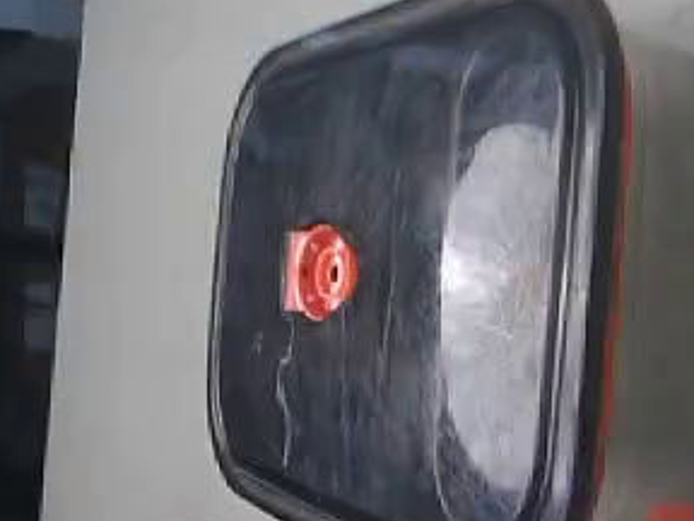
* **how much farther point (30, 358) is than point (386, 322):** 68.8 inches
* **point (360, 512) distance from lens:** 12.7 inches
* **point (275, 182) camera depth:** 15.6 inches
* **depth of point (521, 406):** 10.2 inches
